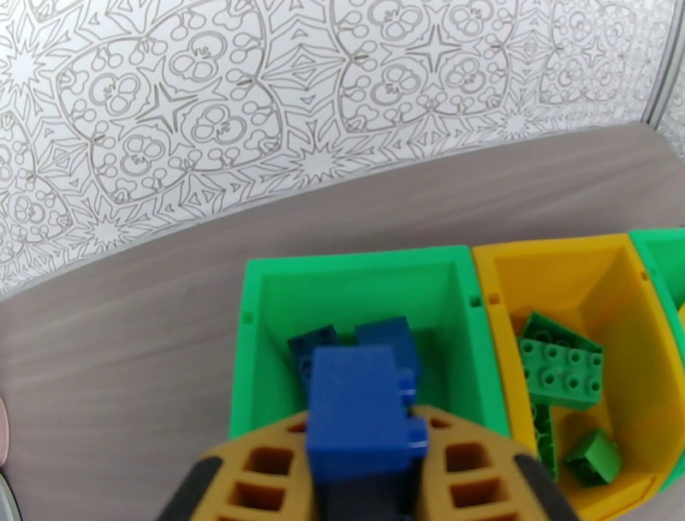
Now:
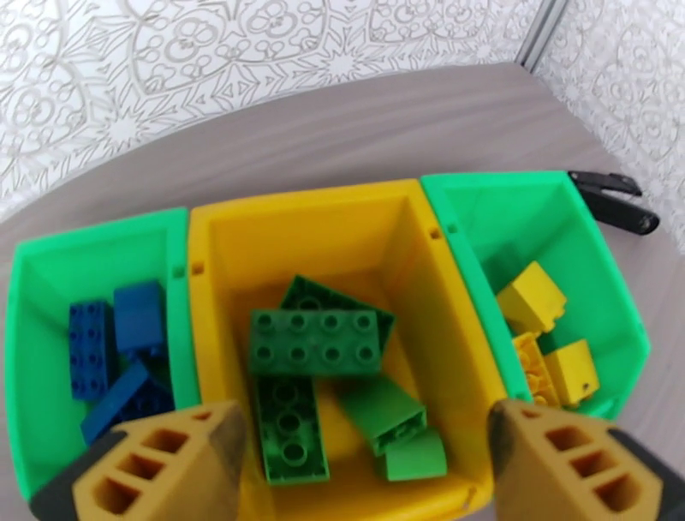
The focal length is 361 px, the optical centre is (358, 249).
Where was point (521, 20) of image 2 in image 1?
[646, 80]
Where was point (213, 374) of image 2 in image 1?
[518, 388]
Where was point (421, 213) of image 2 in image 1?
[634, 261]
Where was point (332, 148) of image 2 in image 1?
[529, 203]
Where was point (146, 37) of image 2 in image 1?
[355, 75]
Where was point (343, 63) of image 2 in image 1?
[517, 122]
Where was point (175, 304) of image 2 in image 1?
[478, 330]
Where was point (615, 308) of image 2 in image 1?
out of view
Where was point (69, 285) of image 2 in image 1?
[302, 310]
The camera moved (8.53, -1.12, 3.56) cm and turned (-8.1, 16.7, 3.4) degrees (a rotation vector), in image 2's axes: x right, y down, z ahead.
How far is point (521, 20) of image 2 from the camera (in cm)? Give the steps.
Same point in image 1: (646, 80)
Lens distortion: too large to triangulate
Depth by eye ≈ 42.0 cm
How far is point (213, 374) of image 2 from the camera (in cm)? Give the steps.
Same point in image 1: (518, 388)
Lens distortion: too large to triangulate
Depth by eye ≈ 12.2 cm
